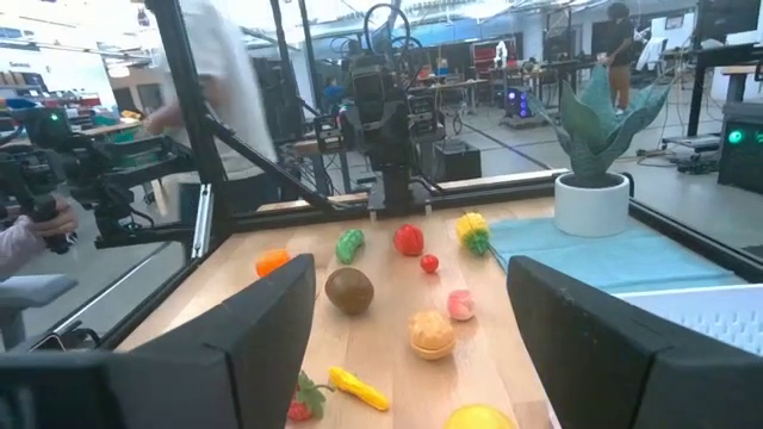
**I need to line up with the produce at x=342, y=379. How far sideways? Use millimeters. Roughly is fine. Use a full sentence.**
Lining my fingers up with the produce at x=342, y=379 takes a sideways move of 44 mm to the left.

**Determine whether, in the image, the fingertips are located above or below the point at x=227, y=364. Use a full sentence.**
The fingertips appear above the point at x=227, y=364 in the image.

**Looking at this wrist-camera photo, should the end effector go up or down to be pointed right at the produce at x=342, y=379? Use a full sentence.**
In the gripper's camera frame, the direction toward the produce at x=342, y=379 is down.

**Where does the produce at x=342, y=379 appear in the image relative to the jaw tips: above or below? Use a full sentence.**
The produce at x=342, y=379 appears below the jaw tips in the image.

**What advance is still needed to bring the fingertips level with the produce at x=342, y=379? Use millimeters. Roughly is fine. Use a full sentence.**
The axial distance from the jaws to the produce at x=342, y=379 is 173 mm.

